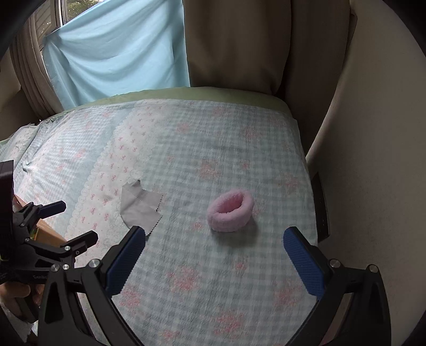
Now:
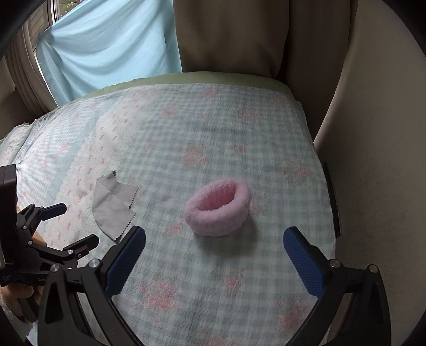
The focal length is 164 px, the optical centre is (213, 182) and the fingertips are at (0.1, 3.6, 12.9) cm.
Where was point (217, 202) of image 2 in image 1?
[230, 207]
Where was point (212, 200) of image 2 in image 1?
[226, 205]
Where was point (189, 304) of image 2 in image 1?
[207, 283]
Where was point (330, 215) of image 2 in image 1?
[313, 217]
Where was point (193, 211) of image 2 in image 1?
[214, 213]
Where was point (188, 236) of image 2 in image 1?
[206, 232]
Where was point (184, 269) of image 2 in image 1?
[204, 257]
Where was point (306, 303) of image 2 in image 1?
[295, 283]
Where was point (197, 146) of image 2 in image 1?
[210, 161]
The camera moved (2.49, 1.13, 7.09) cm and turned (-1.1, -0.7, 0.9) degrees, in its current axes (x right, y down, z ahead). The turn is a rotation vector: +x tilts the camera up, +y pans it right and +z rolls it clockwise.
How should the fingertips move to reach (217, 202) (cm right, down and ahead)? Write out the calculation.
Same point in image 1: (230, 207)
Lens distortion: small
Corrected for the turn = (230, 207) rotated by (1.1, 0.7, -0.9) degrees = (232, 204)
Shift in x = 232 − 217 = 15 px
Pixels from centre = 232 − 213 = 19 px
Depth = (focal length × move right − pixels from centre × move ahead) ÷ shift = (164 × 2.49 − 19 × 7.09) ÷ 15 = (408.36 − 134.71) ÷ 15 = 273.65 ÷ 15 = 18.2 cm
Right of the camera = (x − centre x) × depth ÷ focal length = (217 − 213) × 18.2 ÷ 164 = 0.4 cm
Down from the camera = (y − centre y) × depth ÷ focal length = (202 − 182) × 18.2 ÷ 164 = 2.2 cm
Offset = (right, down, depth) − fingertips = (0.4, 2.2, 18.2) − (0.1, 3.6, 12.9) = (0.3, -1.4, 5.3) cm
Between the fingers? no
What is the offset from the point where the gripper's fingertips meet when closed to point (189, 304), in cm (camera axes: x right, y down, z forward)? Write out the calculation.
Same point in image 1: (207, 283)
Lens distortion: too large to triangulate
Depth by eye ≈ 15.1 cm
Right of the camera ≈ -2.8 cm
Down from the camera ≈ 14.3 cm
Offset = (right, down, depth) − fingertips = (-2.8, 14.3, 15.1) − (0.1, 3.6, 12.9) = (-2.9, 10.7, 2.2) cm
Between the fingers? no
